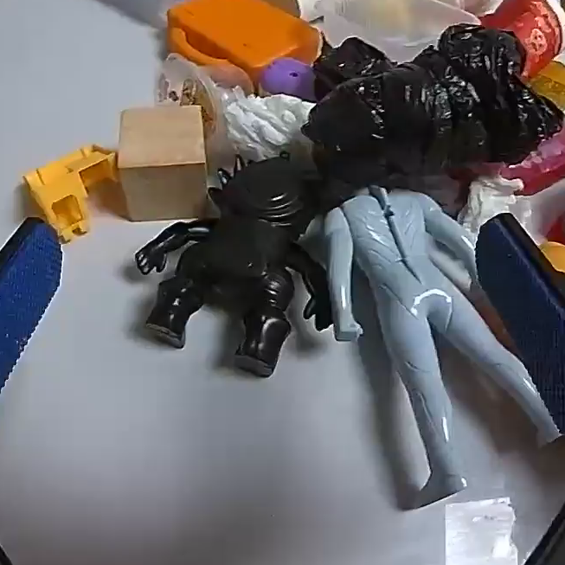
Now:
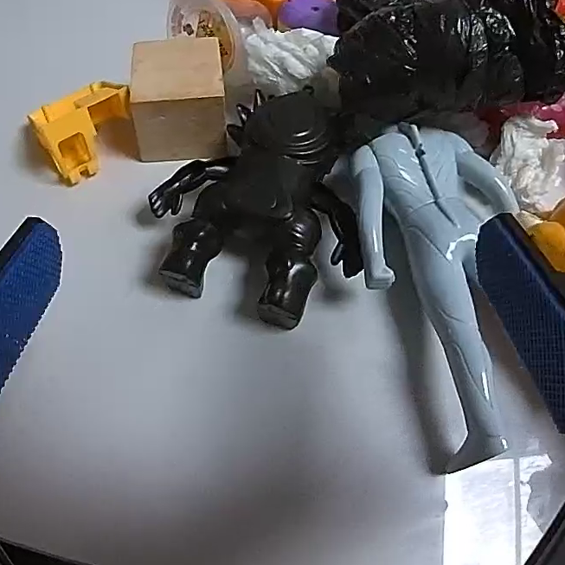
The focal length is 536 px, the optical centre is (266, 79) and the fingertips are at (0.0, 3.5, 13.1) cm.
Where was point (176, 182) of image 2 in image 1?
[161, 241]
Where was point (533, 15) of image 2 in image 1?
[496, 81]
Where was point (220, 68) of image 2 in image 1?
[202, 135]
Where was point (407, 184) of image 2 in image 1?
[376, 244]
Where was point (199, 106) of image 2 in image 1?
[182, 171]
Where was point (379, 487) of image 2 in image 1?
[351, 521]
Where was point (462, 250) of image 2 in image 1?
[427, 305]
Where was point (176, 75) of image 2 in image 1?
[161, 142]
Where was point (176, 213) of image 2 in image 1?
[160, 270]
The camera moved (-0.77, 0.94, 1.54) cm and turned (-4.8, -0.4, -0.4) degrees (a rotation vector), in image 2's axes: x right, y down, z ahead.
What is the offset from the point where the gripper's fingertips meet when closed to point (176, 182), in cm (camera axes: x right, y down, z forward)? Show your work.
Match in image 1: (161, 241)
Lens distortion: too large to triangulate
Depth ≈ 20.0 cm
Right of the camera = (x - centre x) * depth / focal length = (176 - 266) * 20.0 / 536 = -3.4 cm
Down from the camera = (y - centre y) * depth / focal length = (182 - 79) * 20.0 / 536 = 3.8 cm
Offset = (right, down, depth) - fingertips = (-3.4, 3.8, 20.0) - (0.0, 3.5, 13.1) = (-3.4, 0.3, 6.9) cm
Between the fingers? no
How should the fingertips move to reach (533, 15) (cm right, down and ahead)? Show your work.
Match in image 1: (496, 81)
Lens distortion: too large to triangulate
Depth ≈ 18.7 cm
Right of the camera ≈ 10.3 cm
Down from the camera ≈ -2.5 cm
Offset = (right, down, depth) - fingertips = (10.3, -2.5, 18.7) - (0.0, 3.5, 13.1) = (10.3, -6.0, 5.6) cm
Between the fingers? no
